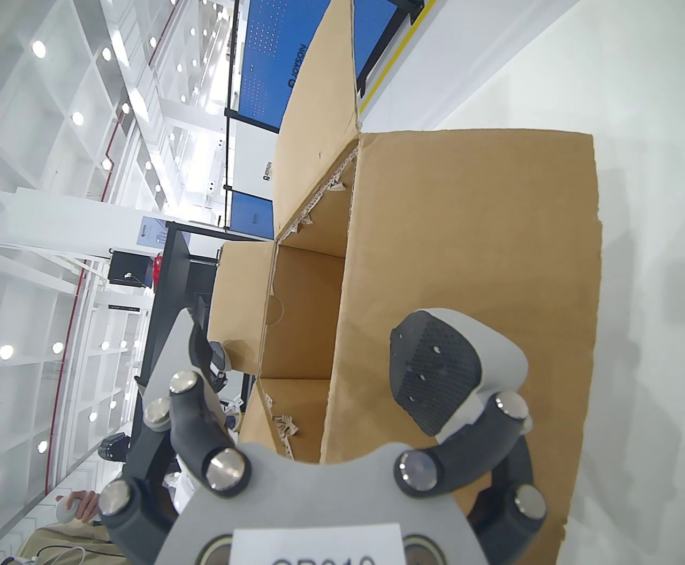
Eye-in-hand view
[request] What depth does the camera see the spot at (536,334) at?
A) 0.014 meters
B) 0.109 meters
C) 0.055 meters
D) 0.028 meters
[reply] B
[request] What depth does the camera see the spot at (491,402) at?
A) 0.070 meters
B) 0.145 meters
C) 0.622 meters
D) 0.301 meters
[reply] A
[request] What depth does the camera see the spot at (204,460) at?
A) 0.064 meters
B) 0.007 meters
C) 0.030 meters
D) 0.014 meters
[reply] A
